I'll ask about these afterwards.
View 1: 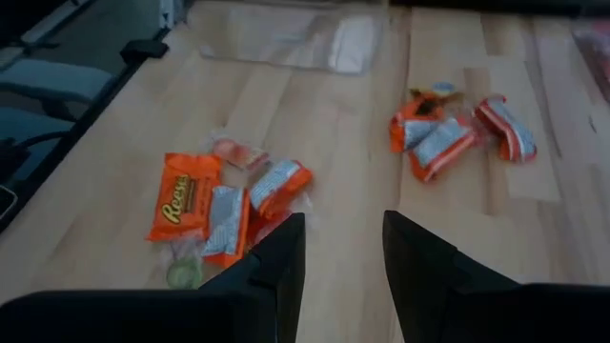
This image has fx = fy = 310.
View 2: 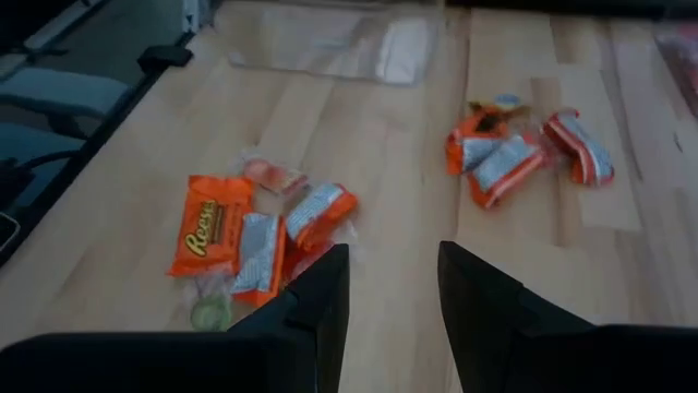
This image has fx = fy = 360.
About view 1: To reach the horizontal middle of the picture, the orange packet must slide right.
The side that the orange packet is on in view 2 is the left.
